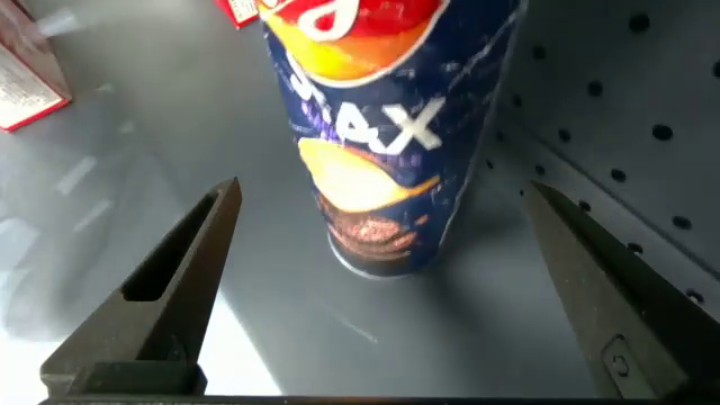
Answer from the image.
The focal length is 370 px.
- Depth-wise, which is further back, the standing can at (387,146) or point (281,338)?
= point (281,338)
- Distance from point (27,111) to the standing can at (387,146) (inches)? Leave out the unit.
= 12.2
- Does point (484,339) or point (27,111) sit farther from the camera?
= point (27,111)
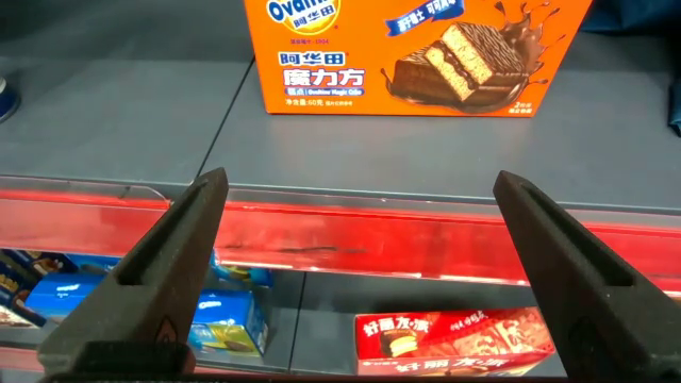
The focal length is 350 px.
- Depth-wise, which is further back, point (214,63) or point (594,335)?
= point (214,63)
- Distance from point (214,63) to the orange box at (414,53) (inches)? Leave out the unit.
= 6.6
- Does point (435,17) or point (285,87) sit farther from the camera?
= point (285,87)
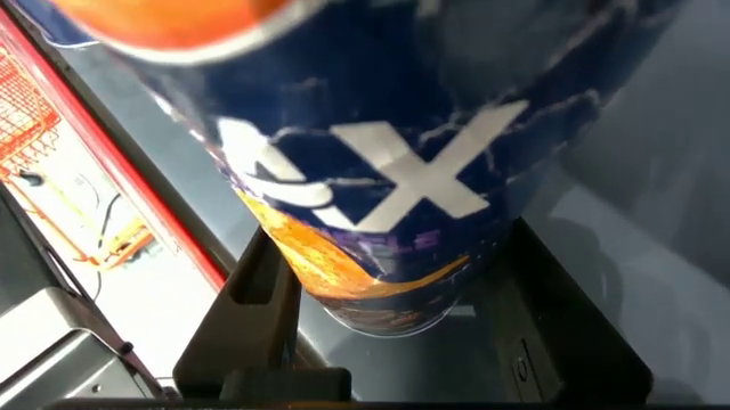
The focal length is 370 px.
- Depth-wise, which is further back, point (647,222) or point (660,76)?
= point (660,76)
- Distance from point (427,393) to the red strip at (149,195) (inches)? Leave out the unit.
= 6.2
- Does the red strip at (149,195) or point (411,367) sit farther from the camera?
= red strip at (149,195)
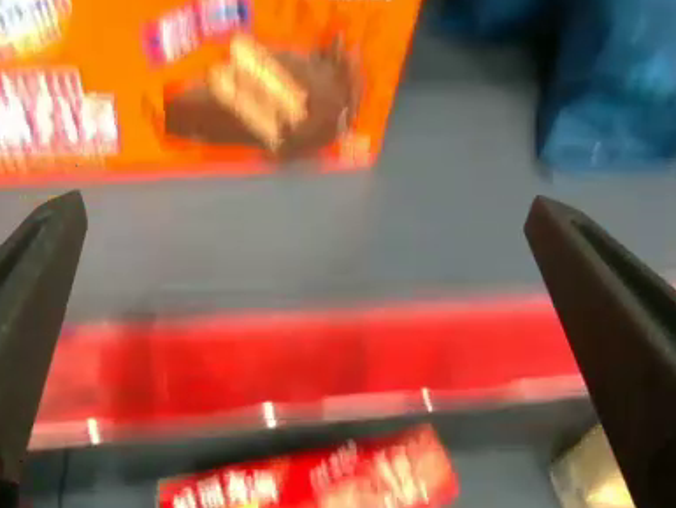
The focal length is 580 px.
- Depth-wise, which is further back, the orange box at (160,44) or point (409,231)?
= point (409,231)
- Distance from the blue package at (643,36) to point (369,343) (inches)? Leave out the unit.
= 7.6
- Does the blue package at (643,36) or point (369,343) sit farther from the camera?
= blue package at (643,36)
